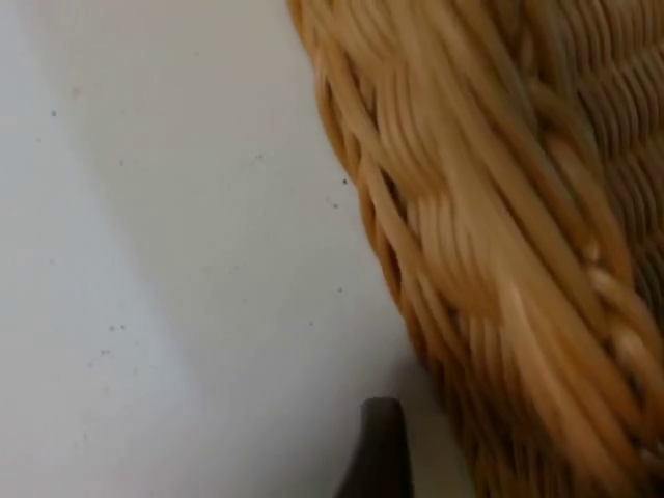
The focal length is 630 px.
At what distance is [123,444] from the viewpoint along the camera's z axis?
0.359 ft

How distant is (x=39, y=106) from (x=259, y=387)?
0.063 m

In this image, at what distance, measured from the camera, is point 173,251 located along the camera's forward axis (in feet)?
0.378

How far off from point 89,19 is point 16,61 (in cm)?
1.5

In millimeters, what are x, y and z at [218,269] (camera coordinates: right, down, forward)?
(-22, 2, 118)

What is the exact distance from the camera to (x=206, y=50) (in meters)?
0.124

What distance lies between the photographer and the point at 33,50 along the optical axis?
11.1cm

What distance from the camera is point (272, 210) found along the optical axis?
0.407 ft

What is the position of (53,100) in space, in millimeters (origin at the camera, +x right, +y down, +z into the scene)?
(-49, -28, 112)

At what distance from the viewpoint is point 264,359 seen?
0.120 metres

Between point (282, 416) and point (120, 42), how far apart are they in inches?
2.97

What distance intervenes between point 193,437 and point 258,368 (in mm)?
17

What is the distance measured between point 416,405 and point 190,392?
0.150 feet

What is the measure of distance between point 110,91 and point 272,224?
0.123 feet

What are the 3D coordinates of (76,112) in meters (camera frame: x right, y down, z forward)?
(-0.046, -0.026, 0.113)

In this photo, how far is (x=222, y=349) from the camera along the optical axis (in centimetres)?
11.7

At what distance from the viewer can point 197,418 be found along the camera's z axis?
0.375ft

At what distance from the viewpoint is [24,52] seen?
11.1cm
